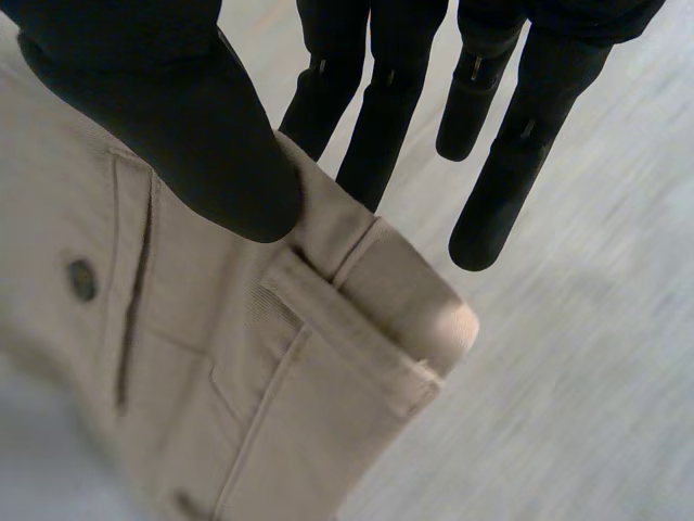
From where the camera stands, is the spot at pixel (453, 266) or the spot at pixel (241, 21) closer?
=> the spot at pixel (453, 266)
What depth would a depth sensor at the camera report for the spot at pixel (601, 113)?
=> approximately 0.59 m
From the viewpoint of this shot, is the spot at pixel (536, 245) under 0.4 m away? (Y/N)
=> N
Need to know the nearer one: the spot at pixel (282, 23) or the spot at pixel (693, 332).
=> the spot at pixel (693, 332)
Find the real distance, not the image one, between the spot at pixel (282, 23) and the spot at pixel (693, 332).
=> approximately 0.74 m
